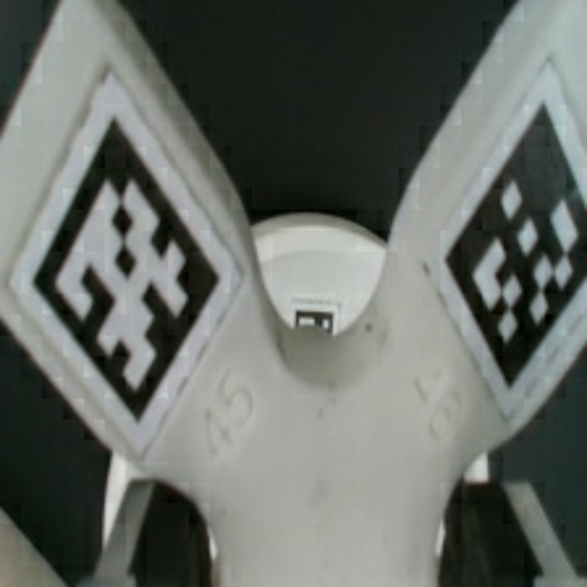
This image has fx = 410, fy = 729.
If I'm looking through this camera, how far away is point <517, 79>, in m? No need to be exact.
0.06 metres

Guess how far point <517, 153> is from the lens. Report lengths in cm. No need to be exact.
6 centimetres

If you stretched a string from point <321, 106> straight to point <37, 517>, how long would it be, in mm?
192 millimetres

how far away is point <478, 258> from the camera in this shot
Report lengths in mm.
66 millimetres

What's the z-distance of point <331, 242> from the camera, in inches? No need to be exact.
8 inches

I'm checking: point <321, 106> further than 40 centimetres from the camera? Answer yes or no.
no

